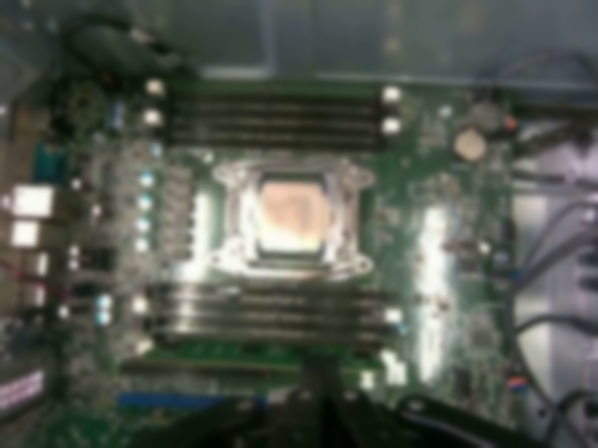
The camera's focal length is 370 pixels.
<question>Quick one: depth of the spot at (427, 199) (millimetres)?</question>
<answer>238 mm.</answer>
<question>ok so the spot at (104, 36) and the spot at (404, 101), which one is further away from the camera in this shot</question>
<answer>The spot at (404, 101).</answer>
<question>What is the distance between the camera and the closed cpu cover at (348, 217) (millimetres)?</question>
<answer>231 mm.</answer>
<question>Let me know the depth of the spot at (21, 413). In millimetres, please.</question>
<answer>197 mm.</answer>
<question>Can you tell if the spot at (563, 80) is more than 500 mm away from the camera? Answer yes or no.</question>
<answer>No.</answer>
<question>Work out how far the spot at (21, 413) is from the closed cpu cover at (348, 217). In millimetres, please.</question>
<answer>212 mm.</answer>
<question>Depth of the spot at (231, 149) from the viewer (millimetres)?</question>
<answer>241 mm.</answer>
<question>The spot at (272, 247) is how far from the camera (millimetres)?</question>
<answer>227 mm.</answer>
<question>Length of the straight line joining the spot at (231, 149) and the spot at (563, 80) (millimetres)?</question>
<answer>216 mm.</answer>
